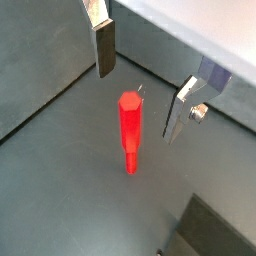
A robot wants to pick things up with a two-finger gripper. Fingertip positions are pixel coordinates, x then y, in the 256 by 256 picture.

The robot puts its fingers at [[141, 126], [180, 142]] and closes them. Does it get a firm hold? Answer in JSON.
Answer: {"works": false, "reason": "finger_hits_object"}

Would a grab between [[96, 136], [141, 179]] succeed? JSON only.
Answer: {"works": false, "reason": "misses"}

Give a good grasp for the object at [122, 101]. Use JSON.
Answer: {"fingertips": [[111, 129], [150, 127]]}

